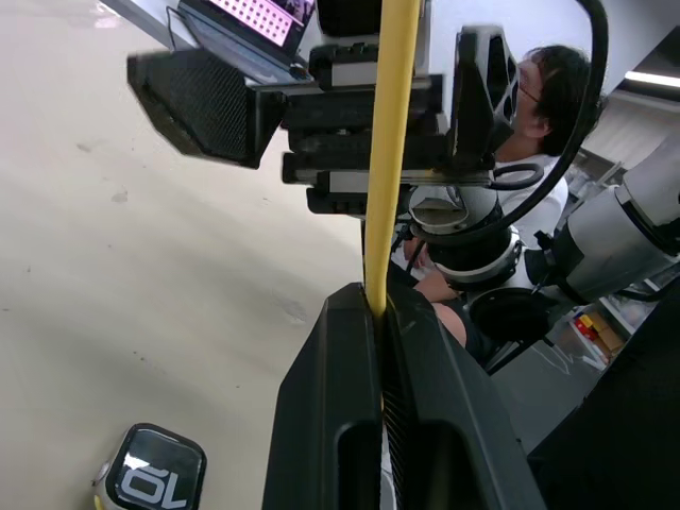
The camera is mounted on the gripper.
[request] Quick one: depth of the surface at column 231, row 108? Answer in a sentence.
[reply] The surface at column 231, row 108 has a depth from the camera of 5.4 in.
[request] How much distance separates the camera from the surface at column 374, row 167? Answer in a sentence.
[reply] In camera coordinates, the surface at column 374, row 167 has a depth of 2.7 in.
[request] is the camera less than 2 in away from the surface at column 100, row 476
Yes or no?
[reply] No
